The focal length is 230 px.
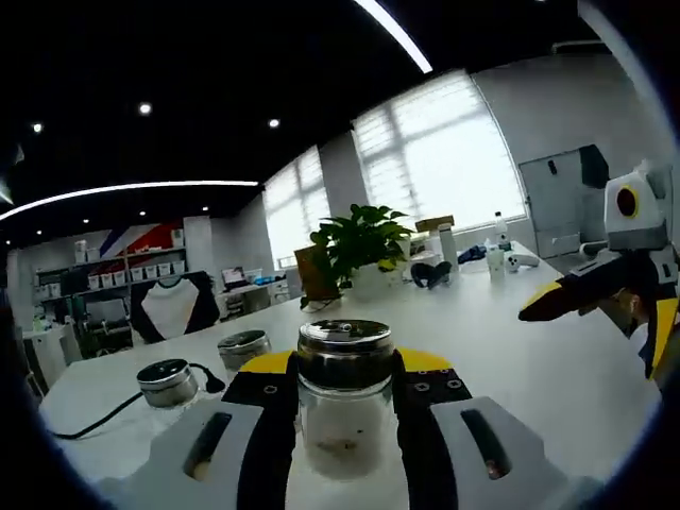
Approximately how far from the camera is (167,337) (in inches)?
26.72

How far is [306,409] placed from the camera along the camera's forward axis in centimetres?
9.1

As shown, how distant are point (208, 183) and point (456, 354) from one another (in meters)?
3.92

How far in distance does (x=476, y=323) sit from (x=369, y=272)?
473mm

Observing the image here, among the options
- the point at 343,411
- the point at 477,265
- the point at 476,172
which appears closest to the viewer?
the point at 343,411

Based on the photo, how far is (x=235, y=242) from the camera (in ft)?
16.41

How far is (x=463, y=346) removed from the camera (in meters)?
0.30

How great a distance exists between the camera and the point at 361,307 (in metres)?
0.73

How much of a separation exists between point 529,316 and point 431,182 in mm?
2313

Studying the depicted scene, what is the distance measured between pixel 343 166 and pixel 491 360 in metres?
2.91

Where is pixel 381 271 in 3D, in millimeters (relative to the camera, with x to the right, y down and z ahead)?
(128, 70, 807)

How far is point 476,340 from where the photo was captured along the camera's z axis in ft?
0.99

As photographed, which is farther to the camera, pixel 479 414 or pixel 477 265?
pixel 477 265

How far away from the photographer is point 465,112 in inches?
69.06

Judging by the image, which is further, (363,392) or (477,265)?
(477,265)

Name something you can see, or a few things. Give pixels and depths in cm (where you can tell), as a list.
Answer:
- clear glass seasoning bottle [342, 417]
- potted plant [356, 242]: 83.2 cm

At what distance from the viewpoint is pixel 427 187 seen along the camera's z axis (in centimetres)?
221.2

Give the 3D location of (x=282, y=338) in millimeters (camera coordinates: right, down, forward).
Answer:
(-174, 230, 550)
